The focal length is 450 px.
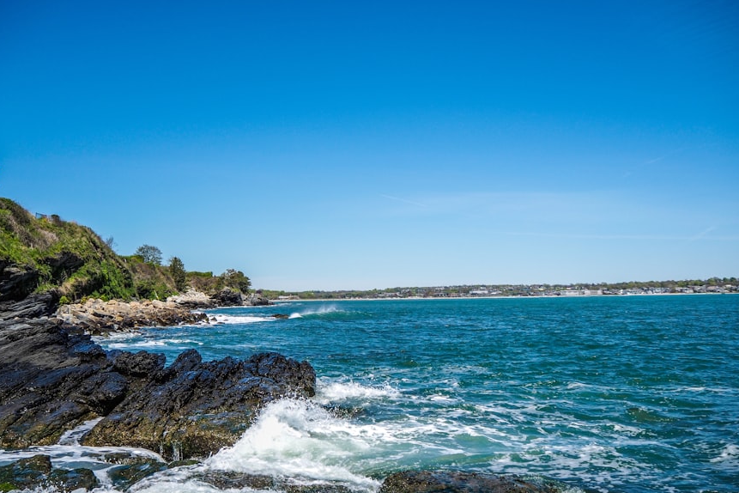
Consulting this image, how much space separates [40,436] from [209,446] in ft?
16.2

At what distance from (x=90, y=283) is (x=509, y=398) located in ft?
184

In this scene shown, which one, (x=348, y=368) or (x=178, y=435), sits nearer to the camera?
(x=178, y=435)

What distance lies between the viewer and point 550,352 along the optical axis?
31099 millimetres

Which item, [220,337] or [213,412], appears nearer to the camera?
[213,412]

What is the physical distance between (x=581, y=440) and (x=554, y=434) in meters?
0.78

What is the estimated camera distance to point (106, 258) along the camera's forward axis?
67.9 metres

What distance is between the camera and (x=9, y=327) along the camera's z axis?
79.6ft

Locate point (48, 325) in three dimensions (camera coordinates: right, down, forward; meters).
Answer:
(-17.96, 4.46, 24.72)

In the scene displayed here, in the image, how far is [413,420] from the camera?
14891mm

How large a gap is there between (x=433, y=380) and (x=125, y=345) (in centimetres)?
2444

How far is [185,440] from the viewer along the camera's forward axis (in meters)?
11.8

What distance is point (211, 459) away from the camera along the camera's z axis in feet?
35.0

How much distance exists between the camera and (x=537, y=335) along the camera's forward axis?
1727 inches

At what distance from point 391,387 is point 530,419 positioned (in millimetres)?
6560

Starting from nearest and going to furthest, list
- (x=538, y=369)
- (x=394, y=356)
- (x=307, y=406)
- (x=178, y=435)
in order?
(x=178, y=435) < (x=307, y=406) < (x=538, y=369) < (x=394, y=356)

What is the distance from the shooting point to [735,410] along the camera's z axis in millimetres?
15582

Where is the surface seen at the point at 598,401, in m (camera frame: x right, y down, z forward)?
(8.57, 5.82, 17.44)

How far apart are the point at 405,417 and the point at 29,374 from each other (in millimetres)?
13664

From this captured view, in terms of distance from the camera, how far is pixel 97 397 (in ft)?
46.6

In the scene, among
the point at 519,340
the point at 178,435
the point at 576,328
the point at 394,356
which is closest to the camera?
the point at 178,435

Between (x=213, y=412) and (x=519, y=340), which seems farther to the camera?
(x=519, y=340)

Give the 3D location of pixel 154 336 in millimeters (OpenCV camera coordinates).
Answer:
(-19701, 8249, 40922)
